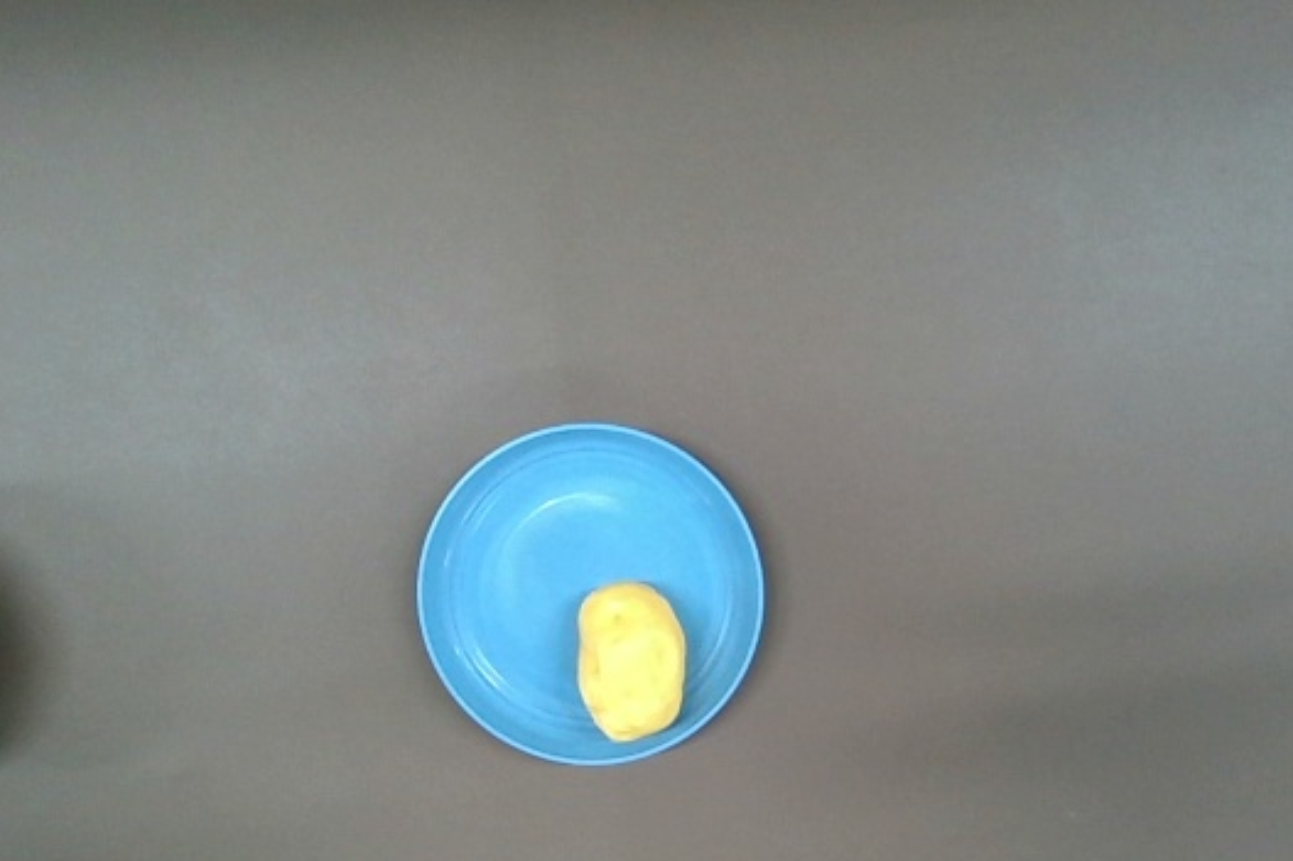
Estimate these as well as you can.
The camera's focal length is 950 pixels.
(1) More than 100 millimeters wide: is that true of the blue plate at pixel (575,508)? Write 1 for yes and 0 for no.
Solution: 1
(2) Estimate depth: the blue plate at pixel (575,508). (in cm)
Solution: 55.7
